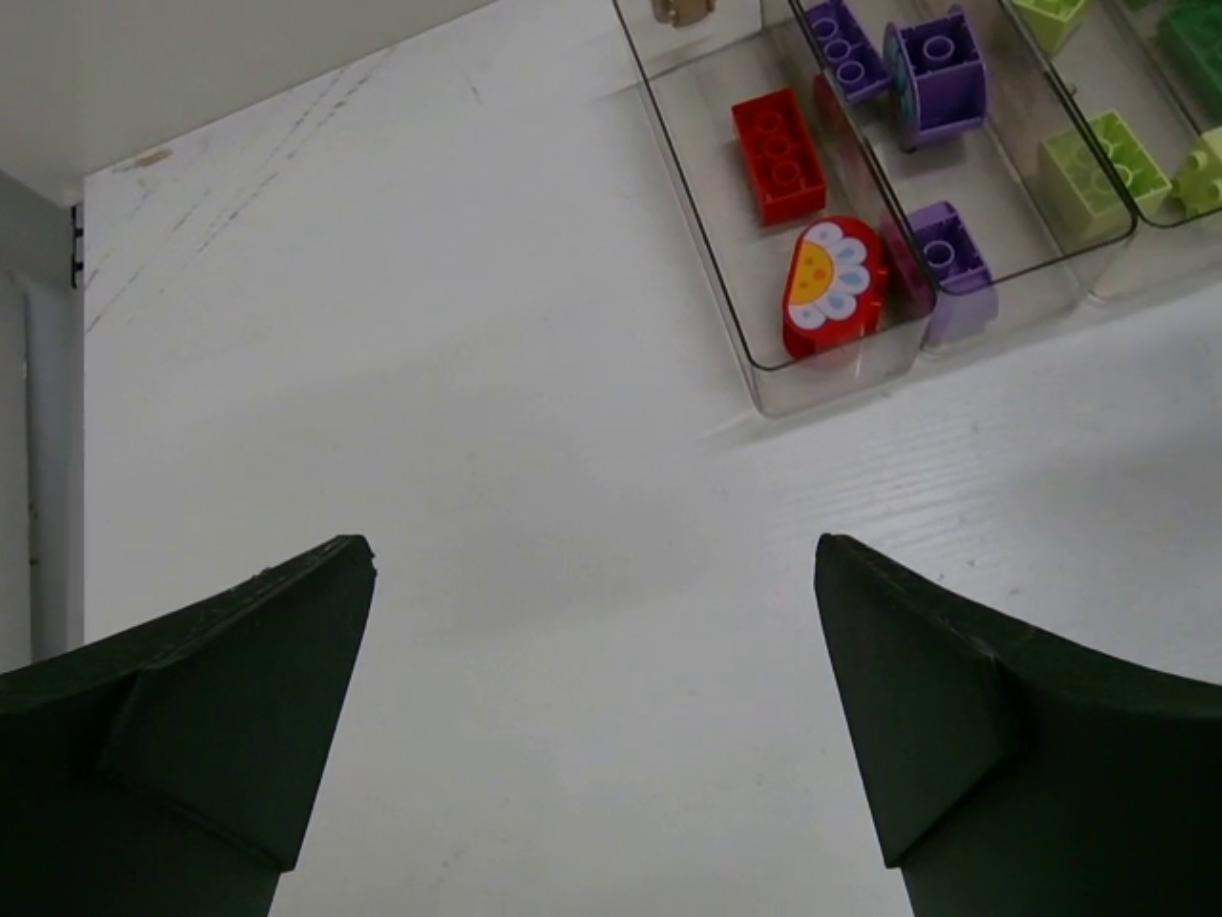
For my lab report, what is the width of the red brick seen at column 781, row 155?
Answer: 3.4 cm
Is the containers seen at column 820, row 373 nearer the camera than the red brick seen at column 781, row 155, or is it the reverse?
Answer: the containers
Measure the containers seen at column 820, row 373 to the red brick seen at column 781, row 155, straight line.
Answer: 12.6 cm
